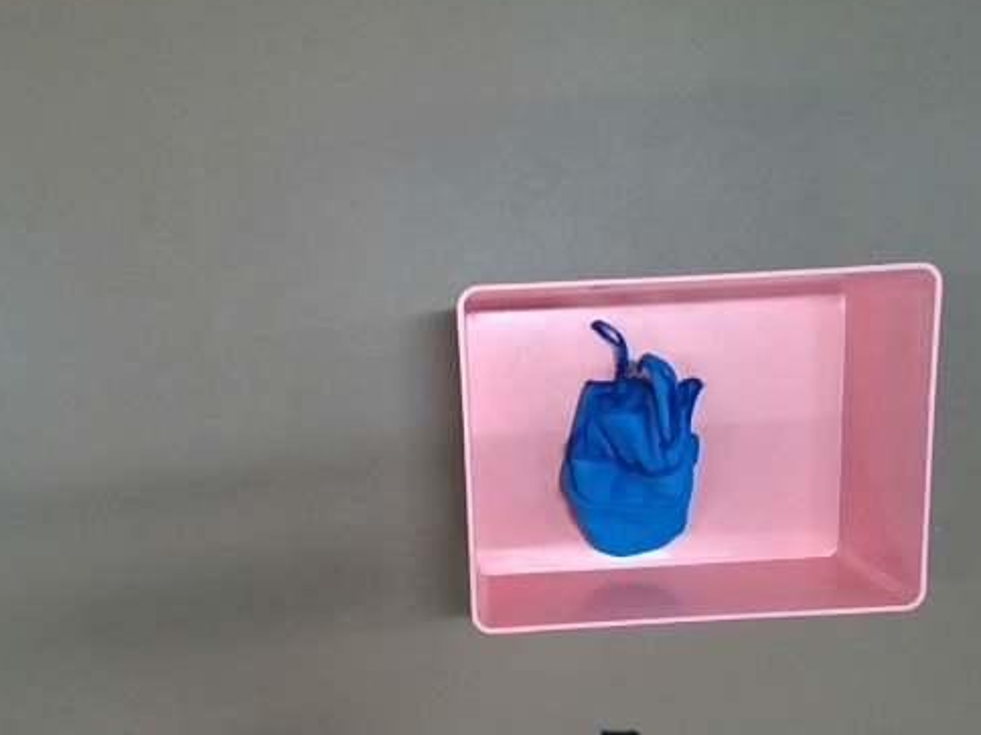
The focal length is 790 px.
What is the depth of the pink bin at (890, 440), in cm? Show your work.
Real size ≈ 33.2 cm
Edge pixels: (465, 461), (930, 437)
Size in the image = √((930 - 465)² + (461 - 437)²) = 466 px
Distance = focal length · real size / size in the image = 790 · 33.2 / 466 = 56.3 cm
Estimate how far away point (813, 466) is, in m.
0.634
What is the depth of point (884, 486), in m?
0.580
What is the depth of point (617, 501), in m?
0.621
